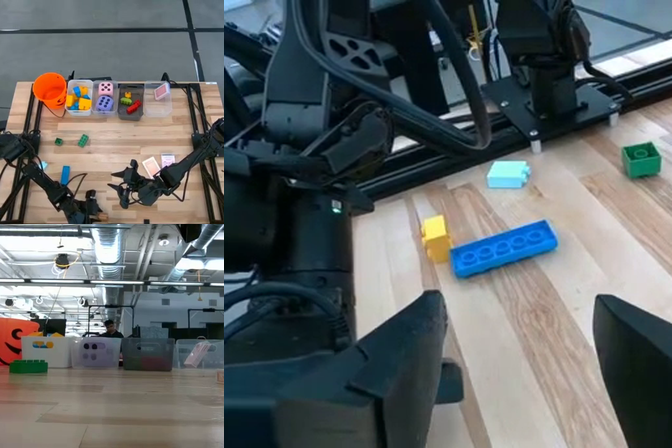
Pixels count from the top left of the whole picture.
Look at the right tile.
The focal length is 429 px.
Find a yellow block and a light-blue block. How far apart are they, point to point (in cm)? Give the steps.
Yellow block: at (436, 236), depth ≈ 39.4 cm
Light-blue block: at (507, 176), depth ≈ 47.6 cm
Offset in the image plane ≈ 9.7 cm
Depth offset = 47.6 − 39.4 = 8.2 cm
Straight-line distance = √(offset in the image plane² + depth offset²) = √(9.7² + 8.2²) = 12.7 cm
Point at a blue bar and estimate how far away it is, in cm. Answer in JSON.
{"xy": [503, 246], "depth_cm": 39.7}
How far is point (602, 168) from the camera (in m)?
0.473
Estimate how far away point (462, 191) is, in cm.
49.6
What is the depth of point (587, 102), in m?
0.539
